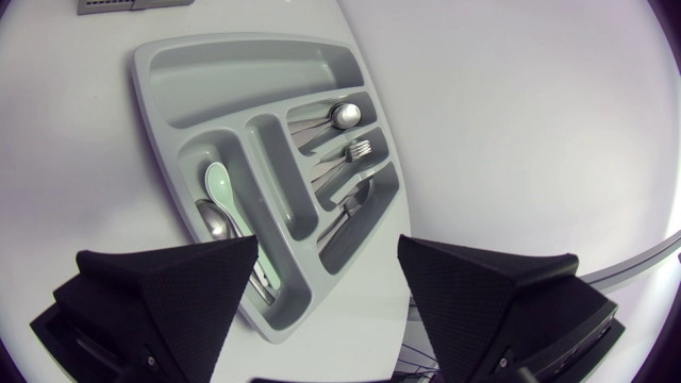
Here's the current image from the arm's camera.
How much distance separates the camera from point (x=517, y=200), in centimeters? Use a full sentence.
Seen from the camera, point (x=517, y=200) lies at a depth of 54.1 cm.
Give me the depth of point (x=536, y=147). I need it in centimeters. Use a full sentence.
Point (x=536, y=147) appears at a camera distance of 46.1 cm.
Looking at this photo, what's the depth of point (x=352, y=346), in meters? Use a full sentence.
The camera sees point (x=352, y=346) at a depth of 0.325 m.
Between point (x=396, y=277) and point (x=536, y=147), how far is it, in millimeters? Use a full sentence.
As the crow flies, point (x=536, y=147) to point (x=396, y=277) is 501 mm.
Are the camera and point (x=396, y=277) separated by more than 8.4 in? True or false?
True
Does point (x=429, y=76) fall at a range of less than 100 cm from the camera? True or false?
True
